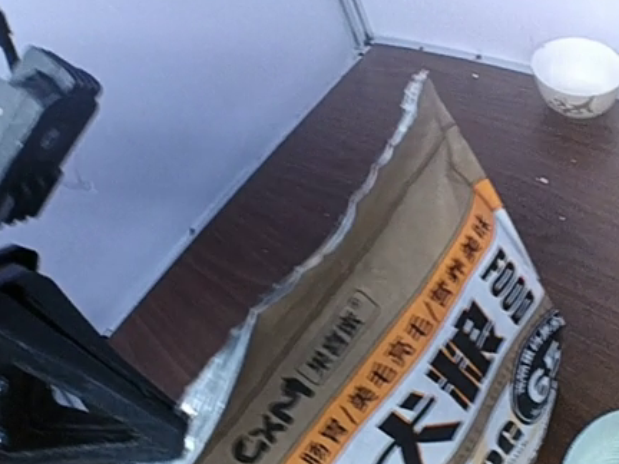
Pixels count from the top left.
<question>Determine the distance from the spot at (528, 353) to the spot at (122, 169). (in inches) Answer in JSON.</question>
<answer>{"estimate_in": 20.8}</answer>
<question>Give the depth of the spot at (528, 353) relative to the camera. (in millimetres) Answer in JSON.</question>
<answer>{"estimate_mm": 234}</answer>
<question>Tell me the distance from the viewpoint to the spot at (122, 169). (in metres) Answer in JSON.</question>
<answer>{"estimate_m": 0.596}</answer>
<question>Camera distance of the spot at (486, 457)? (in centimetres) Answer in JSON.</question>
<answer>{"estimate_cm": 22.6}</answer>
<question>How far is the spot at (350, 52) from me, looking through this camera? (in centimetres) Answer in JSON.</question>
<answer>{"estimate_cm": 81.6}</answer>
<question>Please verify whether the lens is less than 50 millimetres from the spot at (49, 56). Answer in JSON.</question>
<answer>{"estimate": false}</answer>
